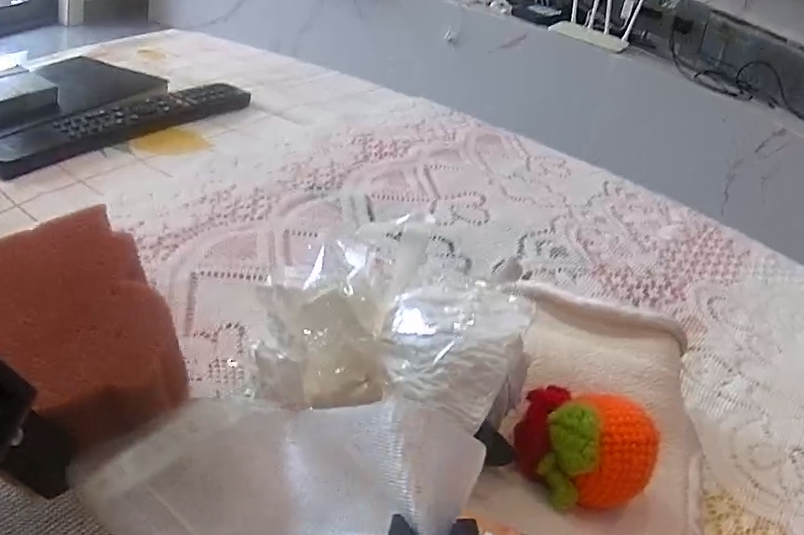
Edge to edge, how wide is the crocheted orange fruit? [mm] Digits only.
52

